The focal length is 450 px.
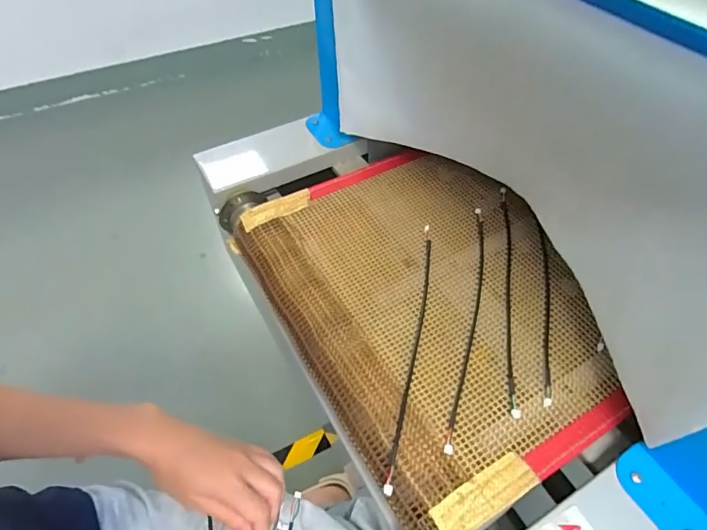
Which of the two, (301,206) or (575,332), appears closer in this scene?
(575,332)

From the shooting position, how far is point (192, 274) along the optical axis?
2538 mm

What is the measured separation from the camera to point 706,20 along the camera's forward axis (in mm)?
193

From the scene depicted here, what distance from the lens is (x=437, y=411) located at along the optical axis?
1.239 ft

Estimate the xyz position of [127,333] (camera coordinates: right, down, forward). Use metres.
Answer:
(-1.273, 0.386, 2.531)

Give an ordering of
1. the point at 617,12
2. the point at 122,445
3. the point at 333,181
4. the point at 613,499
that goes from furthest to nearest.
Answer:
1. the point at 333,181
2. the point at 122,445
3. the point at 613,499
4. the point at 617,12

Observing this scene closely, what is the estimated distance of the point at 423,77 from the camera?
0.428 meters

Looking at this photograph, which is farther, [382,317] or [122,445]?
[382,317]

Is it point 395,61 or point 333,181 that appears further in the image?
point 333,181

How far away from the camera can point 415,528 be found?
13.21 inches

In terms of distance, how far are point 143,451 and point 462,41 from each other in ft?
1.343

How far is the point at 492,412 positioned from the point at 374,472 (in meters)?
0.111

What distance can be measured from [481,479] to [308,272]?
253 mm

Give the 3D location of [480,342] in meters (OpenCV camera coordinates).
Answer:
(0.121, 0.073, 0.423)

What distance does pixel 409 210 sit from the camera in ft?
1.740

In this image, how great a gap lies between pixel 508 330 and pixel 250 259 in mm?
284

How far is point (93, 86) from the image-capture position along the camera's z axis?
76.63 inches

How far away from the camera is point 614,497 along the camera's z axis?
321 mm

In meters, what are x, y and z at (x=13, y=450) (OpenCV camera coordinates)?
(-0.268, 0.146, 0.353)

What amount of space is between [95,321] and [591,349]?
264.9cm

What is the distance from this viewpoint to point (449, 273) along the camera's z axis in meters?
0.474

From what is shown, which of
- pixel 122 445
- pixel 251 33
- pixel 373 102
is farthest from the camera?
pixel 251 33

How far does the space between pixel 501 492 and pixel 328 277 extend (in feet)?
0.820
